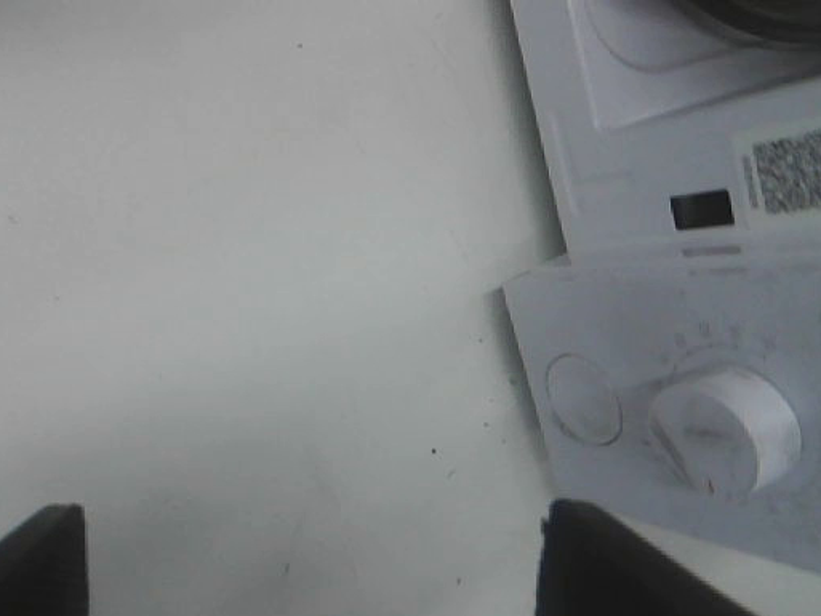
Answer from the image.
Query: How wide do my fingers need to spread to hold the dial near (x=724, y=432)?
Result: 1.3 inches
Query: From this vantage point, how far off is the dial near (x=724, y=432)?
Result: 8.7 inches
